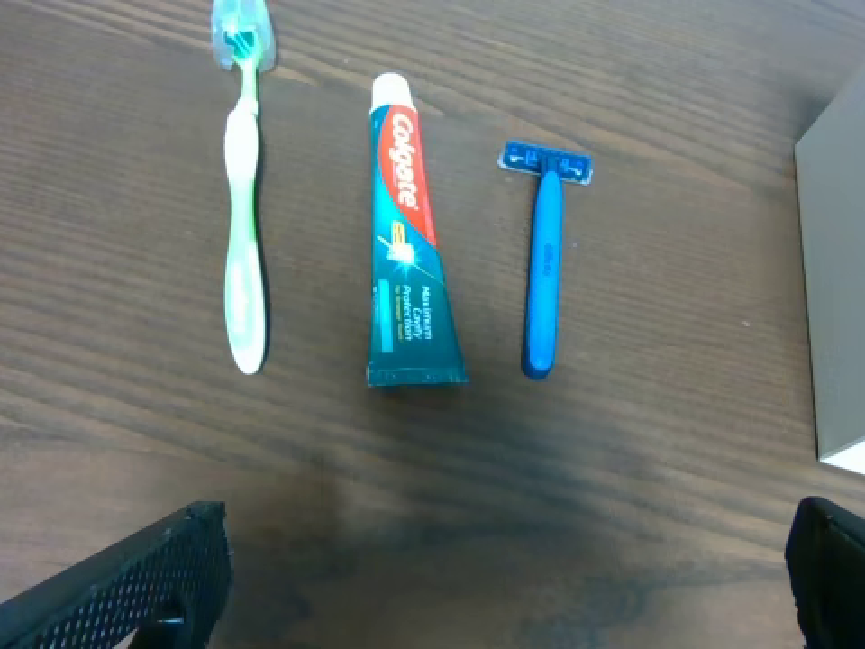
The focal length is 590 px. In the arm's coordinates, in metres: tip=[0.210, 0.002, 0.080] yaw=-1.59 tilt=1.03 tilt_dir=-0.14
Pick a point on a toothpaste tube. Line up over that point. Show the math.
Toothpaste tube: at (415, 354)
Spot straight below the gripper: (426, 604)
Offset right in the picture ~ -0.010 m
Offset up in the picture ~ 0.078 m
Picture right, in the arm's axes = (cos(yaw), sin(yaw)) = (cos(-1.59), sin(-1.59)) = (-0.019, -1.000)
Picture up, in the arm's axes = (-sin(yaw), cos(yaw)) = (1.000, -0.019)
Move = offset right * picture right + offset up * picture up = -0.010 * (-0.019, -1.000) + 0.078 * (1.000, -0.019) = (0.078, 0.009) m
New position = tip + move = (0.210, 0.002) + (0.078, 0.009) = (0.288, 0.011) m
Length of the move = sqrt(0.078**2 + 0.009**2) = 0.079 m
Lined up to begin with (within 0.02 m)? 0.079 >= 0.02, so no
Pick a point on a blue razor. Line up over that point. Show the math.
Blue razor: at (559, 164)
Spot straight below the gripper: (426, 604)
Offset right in the picture ~ 0.045 m
Offset up in the picture ~ 0.183 m
Picture right, in the arm's axes = (cos(yaw), sin(yaw)) = (cos(-1.59), sin(-1.59)) = (-0.019, -1.000)
Picture up, in the arm's axes = (-sin(yaw), cos(yaw)) = (1.000, -0.019)
Move = offset right * picture right + offset up * picture up = 0.045 * (-0.019, -1.000) + 0.183 * (1.000, -0.019) = (0.182, -0.048) m
New position = tip + move = (0.210, 0.002) + (0.182, -0.048) = (0.392, -0.046) m
Length of the move = sqrt(0.182**2 + (-0.048)**2) = 0.188 m
Lined up to begin with (within 0.02 m)? 0.188 >= 0.02, so no
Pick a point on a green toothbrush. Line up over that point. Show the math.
Green toothbrush: at (244, 29)
Spot straight below the gripper: (426, 604)
Offset right in the picture ~ -0.100 m
Offset up in the picture ~ 0.224 m
Picture right, in the arm's axes = (cos(yaw), sin(yaw)) = (cos(-1.59), sin(-1.59)) = (-0.019, -1.000)
Picture up, in the arm's axes = (-sin(yaw), cos(yaw)) = (1.000, -0.019)
Move = offset right * picture right + offset up * picture up = -0.100 * (-0.019, -1.000) + 0.224 * (1.000, -0.019) = (0.226, 0.096) m
New position = tip + move = (0.210, 0.002) + (0.226, 0.096) = (0.436, 0.098) m
Length of the move = sqrt(0.226**2 + 0.096**2) = 0.246 m
Lined up to begin with (within 0.02 m)? 0.246 >= 0.02, so no
